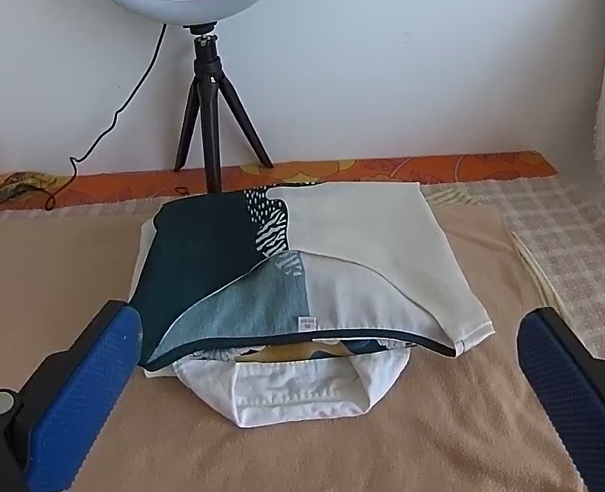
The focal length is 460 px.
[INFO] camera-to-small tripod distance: 0.478m
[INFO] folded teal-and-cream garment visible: yes
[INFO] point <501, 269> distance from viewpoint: 0.434m
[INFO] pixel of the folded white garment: <298, 389>
